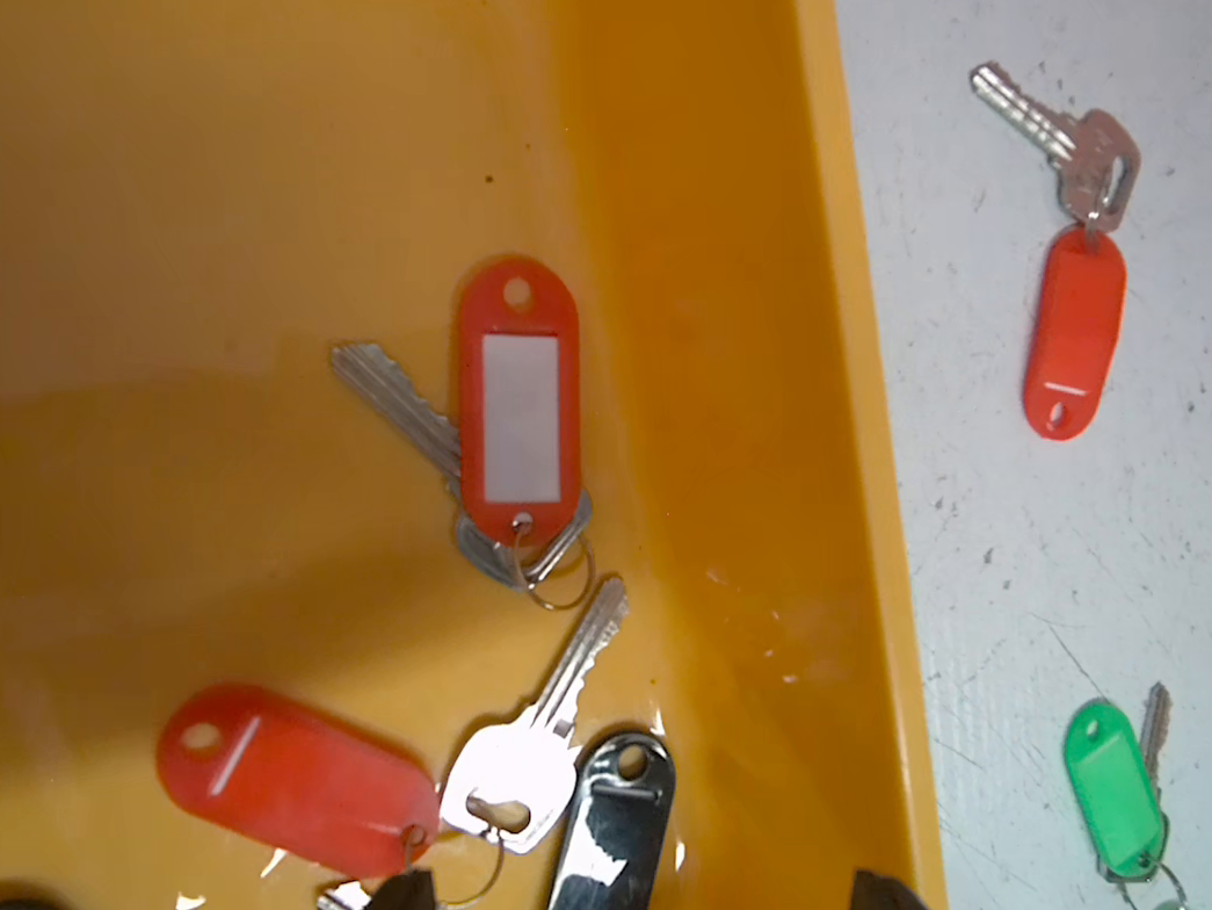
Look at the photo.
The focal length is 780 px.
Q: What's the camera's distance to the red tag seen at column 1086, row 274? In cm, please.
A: 19.1 cm
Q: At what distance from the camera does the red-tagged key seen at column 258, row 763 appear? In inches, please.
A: 5.4 in
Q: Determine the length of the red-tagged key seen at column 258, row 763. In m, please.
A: 0.050 m
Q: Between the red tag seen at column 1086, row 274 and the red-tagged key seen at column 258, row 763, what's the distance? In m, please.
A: 0.207 m
